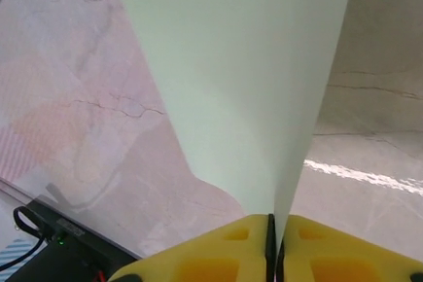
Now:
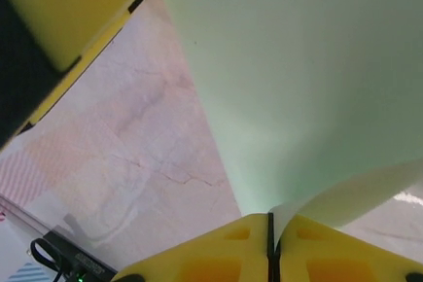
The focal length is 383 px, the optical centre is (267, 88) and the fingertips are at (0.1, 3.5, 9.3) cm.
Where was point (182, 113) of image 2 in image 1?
[128, 38]
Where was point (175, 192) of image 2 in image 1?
[133, 128]
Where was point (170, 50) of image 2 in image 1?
out of view
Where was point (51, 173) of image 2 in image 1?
[27, 135]
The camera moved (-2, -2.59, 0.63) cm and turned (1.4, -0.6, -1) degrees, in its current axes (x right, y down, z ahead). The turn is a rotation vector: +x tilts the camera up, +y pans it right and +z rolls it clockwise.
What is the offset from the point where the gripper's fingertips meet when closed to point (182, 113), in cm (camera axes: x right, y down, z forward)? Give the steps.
Match in image 1: (128, 38)
Lens distortion: small
With the camera's turn undone = (128, 38) rotated by (-1.4, 0.6, 1) degrees = (134, 45)
Disparity in y = 45 - 113 = -68 px
Pixels from centre = 45 - 88 = -43 px
Depth = (focal length × move down - pixels from centre × move ahead) / disparity = (383 × (-2.59) - (-43) × 0.63) / (-68) = (-991.97 - (-27.09)) / (-68) = -964.88 / (-68) = 14.2 cm
Right of the camera = (x - centre x) × depth / focal length = (182 - 267) × 14.2 / 383 = -3.2 cm
Down from the camera = (y - centre y) × depth / focal length = (113 - 88) × 14.2 / 383 = 0.9 cm
Offset = (right, down, depth) - fingertips = (-3.2, 0.9, 14.2) - (0.1, 3.5, 9.3) = (-3.3, -2.6, 4.9) cm
Would the fingertips close on that exact spot? no
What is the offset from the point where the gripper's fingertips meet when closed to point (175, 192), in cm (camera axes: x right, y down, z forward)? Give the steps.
Match in image 1: (133, 128)
Lens distortion: small
With the camera's turn undone = (133, 128) rotated by (-1.4, 0.6, 1) degrees = (136, 135)
Disparity in y = 135 - 192 = -57 px
Pixels from centre = 135 - 88 = 47 px
Depth = (focal length × move down - pixels from centre × move ahead) / disparity = (383 × (-2.59) - 47 × 0.63) / (-57) = (-991.97 - 29.61) / (-57) = -1021.58 / (-57) = 17.9 cm
Right of the camera = (x - centre x) × depth / focal length = (175 - 267) × 17.9 / 383 = -4.3 cm
Down from the camera = (y - centre y) × depth / focal length = (192 - 88) × 17.9 / 383 = 4.9 cm
Offset = (right, down, depth) - fingertips = (-4.3, 4.9, 17.9) - (0.1, 3.5, 9.3) = (-4.4, 1.4, 8.6) cm
Would the fingertips close on that exact spot? no
